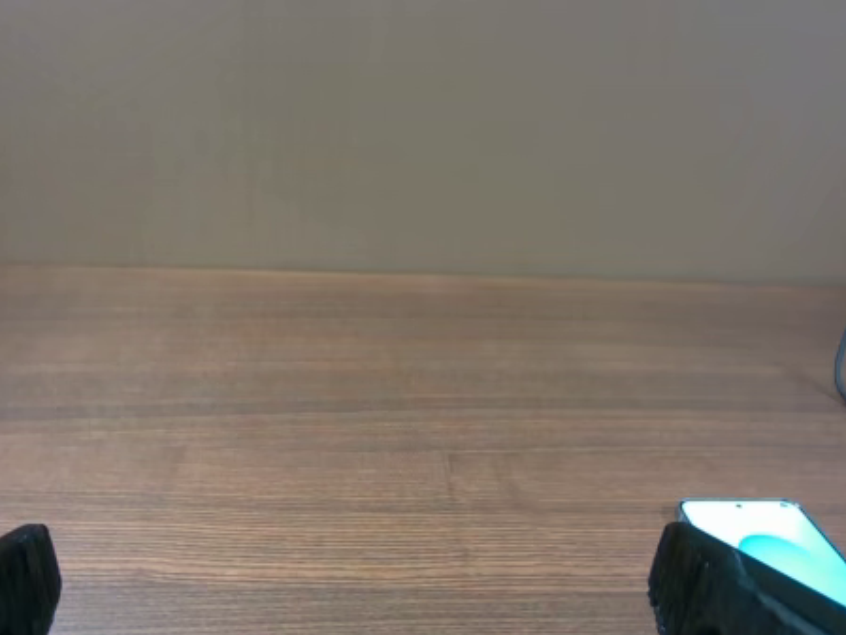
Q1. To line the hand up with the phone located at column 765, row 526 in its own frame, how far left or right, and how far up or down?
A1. 22.5 cm to the right / 16.6 cm down

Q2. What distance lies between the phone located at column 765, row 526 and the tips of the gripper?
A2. 33.5 cm

